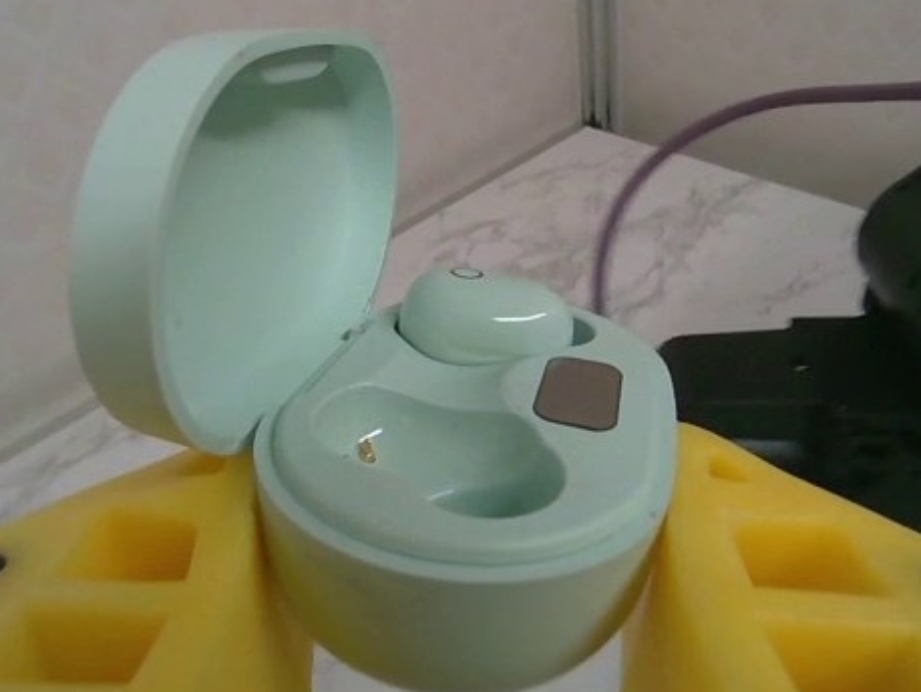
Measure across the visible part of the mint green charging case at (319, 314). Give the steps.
Real size: about 5.9 cm
Edge pixels: (119, 95), (610, 633)
Size in pixels = sqrt((610 - 119)^2 + (633 - 95)^2) = 728 px
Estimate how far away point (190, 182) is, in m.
0.075
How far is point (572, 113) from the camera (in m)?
1.011
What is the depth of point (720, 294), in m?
0.667
